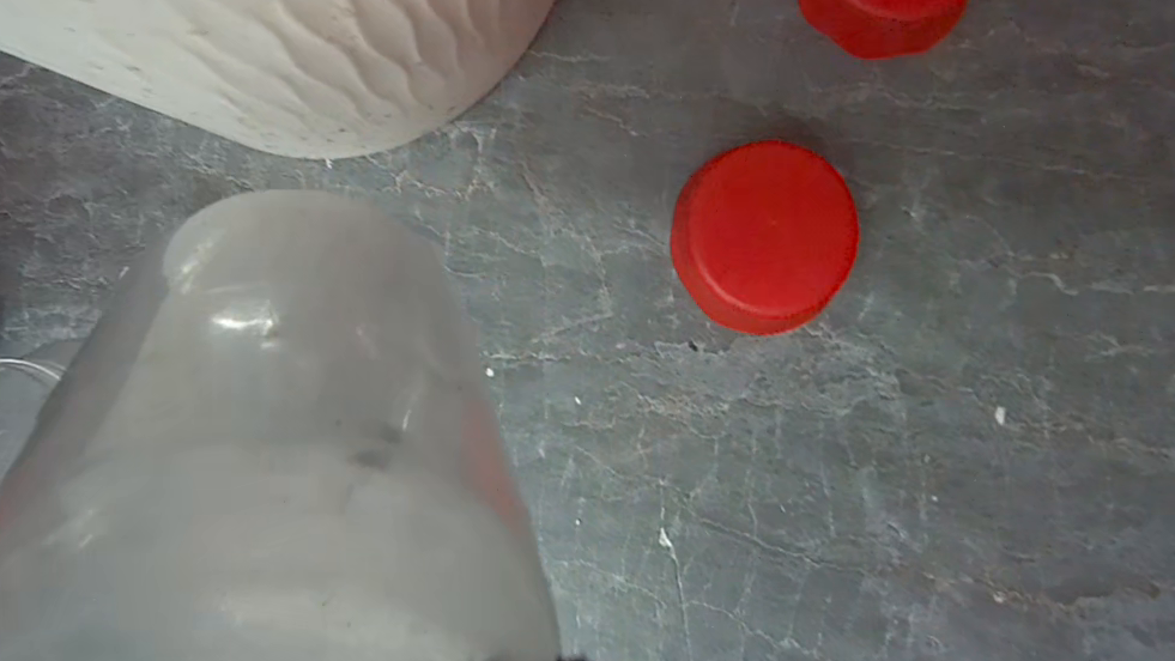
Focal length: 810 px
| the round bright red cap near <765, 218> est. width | 6.9 cm |
